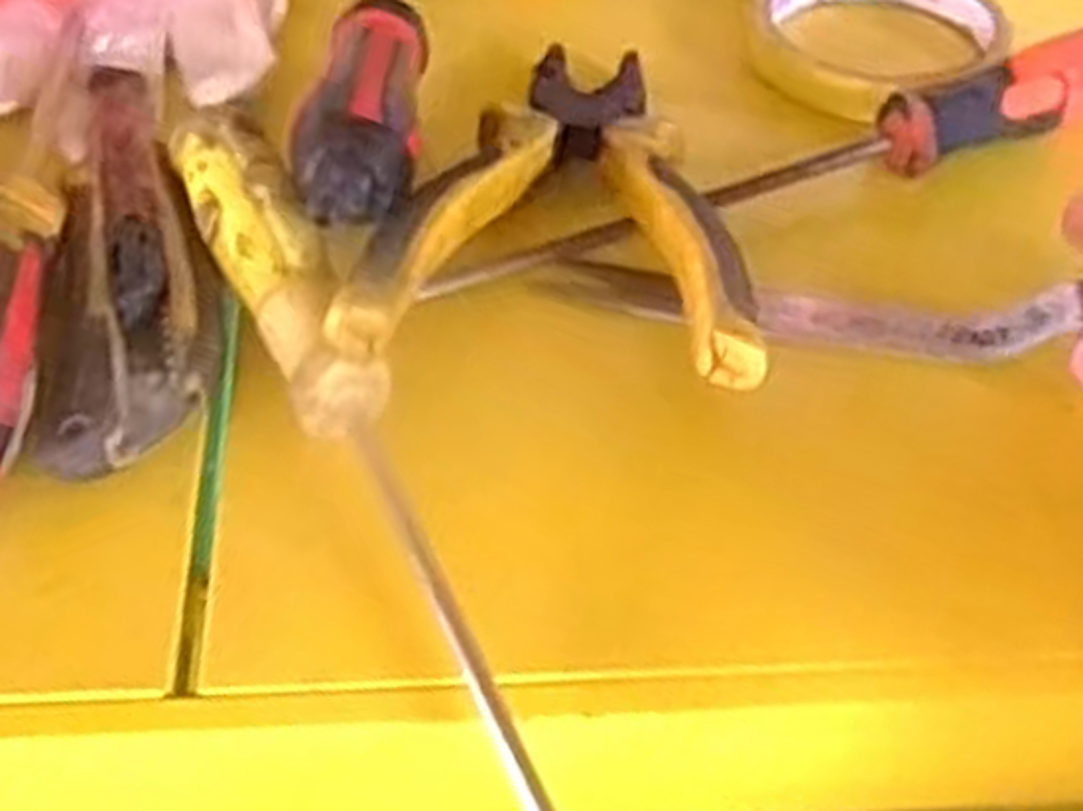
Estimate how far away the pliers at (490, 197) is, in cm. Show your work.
Edges: (323, 331), (763, 331)
True size across the line of sight ≈ 12.4 cm
Size in pixels = 763 − 323 = 440 px
Focal length ≈ 1450 px
Distance from the camera = focal length × true size / size in pixels = 1450 × 12.4 / 440 = 40.9 cm
